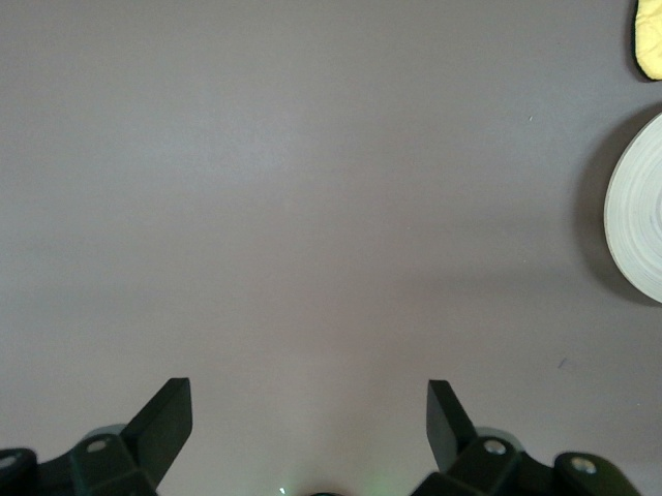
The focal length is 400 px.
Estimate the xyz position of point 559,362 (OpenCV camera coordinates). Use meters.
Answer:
(0.355, 0.173, 0.627)

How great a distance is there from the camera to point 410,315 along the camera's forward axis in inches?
24.85

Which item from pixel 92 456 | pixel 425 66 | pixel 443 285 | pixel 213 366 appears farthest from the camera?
pixel 213 366

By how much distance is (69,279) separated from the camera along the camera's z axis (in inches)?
26.17

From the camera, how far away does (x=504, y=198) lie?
0.589m

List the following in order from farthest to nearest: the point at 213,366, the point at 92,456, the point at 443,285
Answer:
the point at 213,366, the point at 443,285, the point at 92,456

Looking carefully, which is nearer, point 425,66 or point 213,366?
point 425,66

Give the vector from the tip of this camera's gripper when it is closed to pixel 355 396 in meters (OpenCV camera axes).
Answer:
(0.045, 0.177, 0.500)

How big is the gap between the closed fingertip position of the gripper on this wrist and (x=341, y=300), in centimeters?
47.1

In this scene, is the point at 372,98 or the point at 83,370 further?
the point at 83,370

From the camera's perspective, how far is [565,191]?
58.0 centimetres

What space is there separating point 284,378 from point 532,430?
415 mm

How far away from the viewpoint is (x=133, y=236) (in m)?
0.642

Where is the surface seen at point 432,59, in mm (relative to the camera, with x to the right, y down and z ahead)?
(139, -272, 561)

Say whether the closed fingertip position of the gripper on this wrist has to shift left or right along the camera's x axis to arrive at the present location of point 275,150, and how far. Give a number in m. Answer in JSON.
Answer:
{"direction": "left", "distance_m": 0.077}

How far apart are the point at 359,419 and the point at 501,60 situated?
0.592m

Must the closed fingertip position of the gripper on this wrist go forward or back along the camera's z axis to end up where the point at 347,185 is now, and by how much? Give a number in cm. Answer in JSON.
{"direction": "forward", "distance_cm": 43.7}

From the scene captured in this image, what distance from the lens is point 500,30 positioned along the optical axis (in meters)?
0.548

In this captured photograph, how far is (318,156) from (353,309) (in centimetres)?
24.3

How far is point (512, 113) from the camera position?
1.858 ft

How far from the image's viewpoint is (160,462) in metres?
0.126

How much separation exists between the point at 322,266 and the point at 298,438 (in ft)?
1.011

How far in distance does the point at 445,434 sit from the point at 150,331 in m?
0.650

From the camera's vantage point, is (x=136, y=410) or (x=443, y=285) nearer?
(x=443, y=285)

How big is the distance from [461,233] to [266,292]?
317mm

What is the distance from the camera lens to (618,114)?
1.825 feet

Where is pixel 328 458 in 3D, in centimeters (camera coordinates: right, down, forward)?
(-1.0, 35.6, 68.9)
